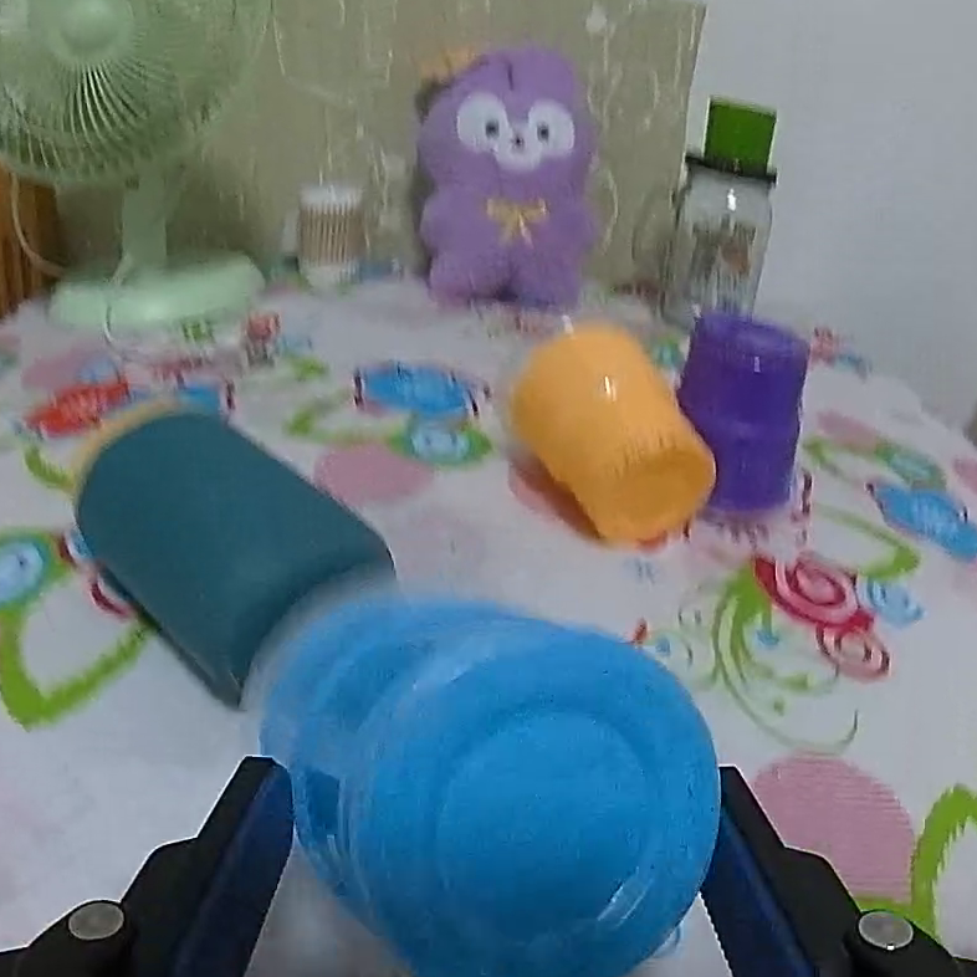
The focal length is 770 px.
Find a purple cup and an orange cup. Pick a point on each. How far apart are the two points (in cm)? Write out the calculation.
Purple cup: pixel (741, 369), depth ~ 29.5 cm
Orange cup: pixel (597, 415), depth ~ 28.6 cm
Offset in the image plane ~ 6.7 cm
Depth offset = 29.5 - 28.6 = 0.9 cm
Total distance = sqrt(offset in the image plane**2 + depth offset**2) = sqrt(6.7**2 + 0.9**2) = 6.8 cm
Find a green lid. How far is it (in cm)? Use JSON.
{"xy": [735, 128], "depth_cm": 47.0}
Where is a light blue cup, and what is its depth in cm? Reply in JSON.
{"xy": [507, 784], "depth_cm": 9.2}
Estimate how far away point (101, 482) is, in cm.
22.1
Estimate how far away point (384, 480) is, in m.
0.327
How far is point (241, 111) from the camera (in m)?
0.541
